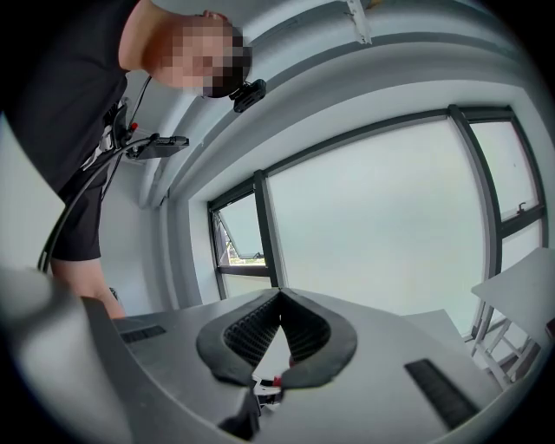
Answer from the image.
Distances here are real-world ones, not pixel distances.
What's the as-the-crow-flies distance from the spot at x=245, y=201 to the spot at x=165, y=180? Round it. About 93 cm
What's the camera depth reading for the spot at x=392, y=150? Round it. About 62 cm
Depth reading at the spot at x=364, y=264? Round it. About 74 cm
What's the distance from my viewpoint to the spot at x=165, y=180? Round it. About 111 cm
